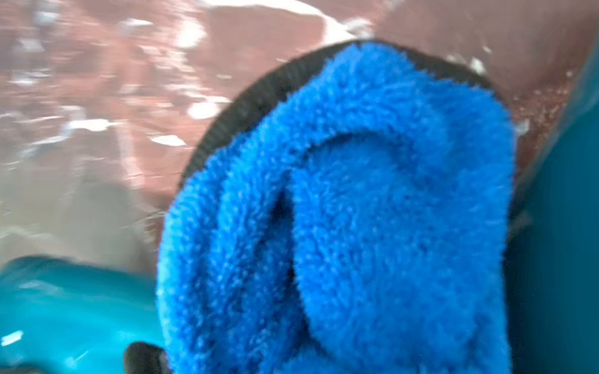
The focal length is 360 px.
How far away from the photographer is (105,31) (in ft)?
0.67

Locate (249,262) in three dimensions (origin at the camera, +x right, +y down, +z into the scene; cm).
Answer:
(-0.9, 1.4, 7.0)

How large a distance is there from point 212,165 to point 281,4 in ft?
0.34

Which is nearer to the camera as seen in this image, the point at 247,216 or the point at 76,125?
the point at 247,216

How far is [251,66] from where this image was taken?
16.8 centimetres

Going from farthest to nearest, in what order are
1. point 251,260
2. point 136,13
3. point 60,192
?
point 60,192
point 136,13
point 251,260

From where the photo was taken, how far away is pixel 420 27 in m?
0.13

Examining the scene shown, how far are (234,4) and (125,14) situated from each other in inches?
2.53

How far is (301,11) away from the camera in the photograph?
15.3 cm

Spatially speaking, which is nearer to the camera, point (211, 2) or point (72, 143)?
point (211, 2)

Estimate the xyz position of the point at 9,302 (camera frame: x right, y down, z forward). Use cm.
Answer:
(-13.3, 5.1, 18.5)

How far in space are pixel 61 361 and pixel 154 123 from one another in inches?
4.50

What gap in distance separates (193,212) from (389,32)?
103 mm

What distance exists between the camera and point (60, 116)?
0.23 m

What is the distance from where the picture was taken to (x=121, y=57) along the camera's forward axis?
203 millimetres

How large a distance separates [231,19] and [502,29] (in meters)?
0.11

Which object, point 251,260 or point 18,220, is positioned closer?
point 251,260

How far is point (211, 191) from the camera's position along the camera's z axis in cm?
7.4

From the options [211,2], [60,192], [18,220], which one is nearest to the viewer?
[211,2]

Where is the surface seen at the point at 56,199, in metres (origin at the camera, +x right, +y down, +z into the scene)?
(-0.153, 0.009, 0.254)

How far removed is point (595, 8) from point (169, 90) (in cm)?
17.8

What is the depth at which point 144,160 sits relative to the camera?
21.1cm

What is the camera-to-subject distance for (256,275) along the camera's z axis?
0.07 m
